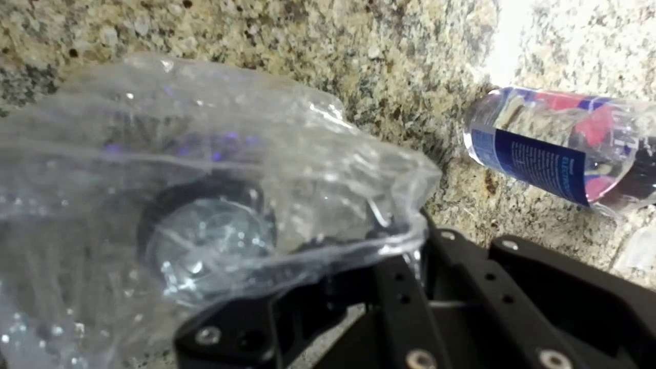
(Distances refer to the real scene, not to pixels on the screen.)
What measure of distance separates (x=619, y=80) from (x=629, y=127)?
7.57 inches

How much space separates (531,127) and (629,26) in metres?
0.201

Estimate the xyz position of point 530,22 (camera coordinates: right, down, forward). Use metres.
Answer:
(0.166, -0.135, 0.313)

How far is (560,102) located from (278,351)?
10.03 inches

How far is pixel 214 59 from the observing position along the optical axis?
249 millimetres

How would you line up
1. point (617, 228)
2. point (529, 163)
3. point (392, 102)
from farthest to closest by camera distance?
1. point (617, 228)
2. point (392, 102)
3. point (529, 163)

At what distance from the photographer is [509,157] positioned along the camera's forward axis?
27.5cm

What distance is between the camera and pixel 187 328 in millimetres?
86

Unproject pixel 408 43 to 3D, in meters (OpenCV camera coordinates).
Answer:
(0.059, -0.108, 0.286)

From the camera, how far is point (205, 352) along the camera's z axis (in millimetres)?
79

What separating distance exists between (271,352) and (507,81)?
31.8 cm

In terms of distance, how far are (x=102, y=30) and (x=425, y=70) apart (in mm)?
223

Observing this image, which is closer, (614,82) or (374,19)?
(374,19)

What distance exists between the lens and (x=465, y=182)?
346 millimetres

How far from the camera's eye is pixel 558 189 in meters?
0.248

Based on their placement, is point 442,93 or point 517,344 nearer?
point 517,344

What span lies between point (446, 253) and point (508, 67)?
0.263 meters

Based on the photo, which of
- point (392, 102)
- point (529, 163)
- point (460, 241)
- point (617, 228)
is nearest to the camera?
point (460, 241)

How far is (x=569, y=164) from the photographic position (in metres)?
0.229

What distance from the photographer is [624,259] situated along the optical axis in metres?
0.465

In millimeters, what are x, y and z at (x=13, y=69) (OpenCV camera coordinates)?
(-186, -68, 220)

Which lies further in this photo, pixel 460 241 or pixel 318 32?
pixel 318 32

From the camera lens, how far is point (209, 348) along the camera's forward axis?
80mm
